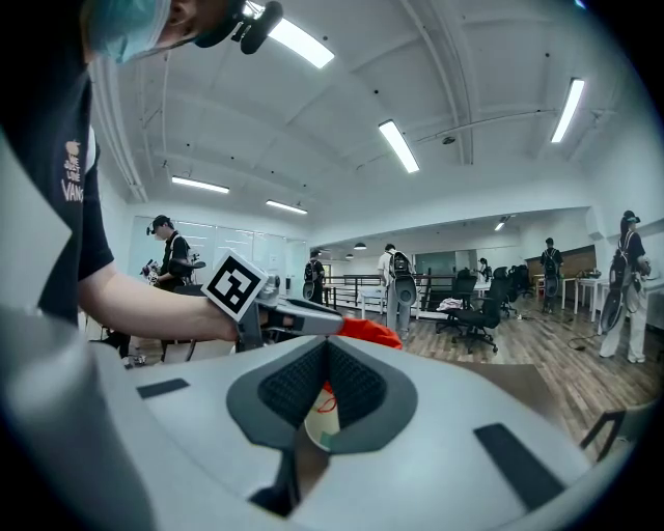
### camera to the spot at (208,207) distance pls
Report lengths in meters. Digits only.
3.58

### please estimate depth for the spot at (454,173)
Report lengths in meters. Digits only.
2.67

### How far does the spot at (244,126) lie from the point of view of this shot in meters? Digits only.
2.15

### Looking at this photo, would you say the spot at (440,138) is nearer to the camera than the spot at (437,256)?
Yes

